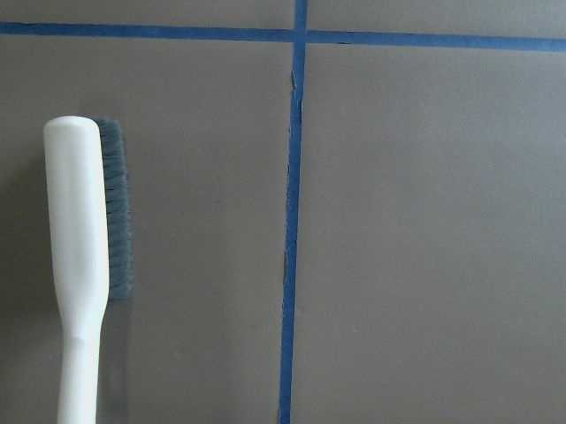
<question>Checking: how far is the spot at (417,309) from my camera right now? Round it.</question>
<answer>35 cm.</answer>
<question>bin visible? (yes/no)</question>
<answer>No.</answer>
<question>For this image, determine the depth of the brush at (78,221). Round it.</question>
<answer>29 cm.</answer>
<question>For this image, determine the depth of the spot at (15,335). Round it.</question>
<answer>35 cm.</answer>
